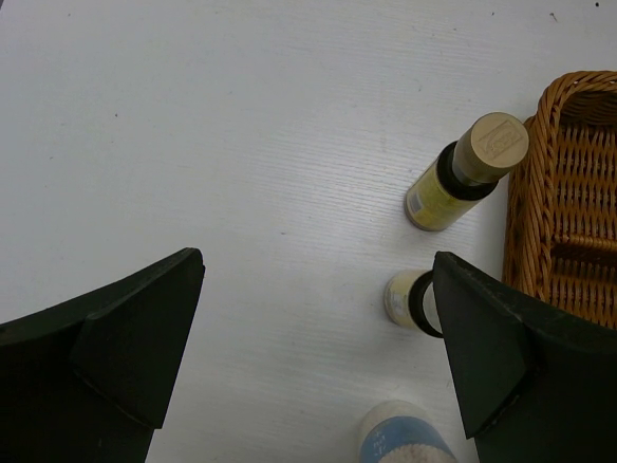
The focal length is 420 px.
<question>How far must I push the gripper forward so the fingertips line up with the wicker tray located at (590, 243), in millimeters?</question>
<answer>~74 millimeters.</answer>
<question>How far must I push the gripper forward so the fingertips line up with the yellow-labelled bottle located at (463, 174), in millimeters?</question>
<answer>~72 millimeters.</answer>
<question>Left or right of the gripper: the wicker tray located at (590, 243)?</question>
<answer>Right.</answer>
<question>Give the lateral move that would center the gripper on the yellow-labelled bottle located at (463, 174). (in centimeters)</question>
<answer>7.4 centimeters to the right.</answer>
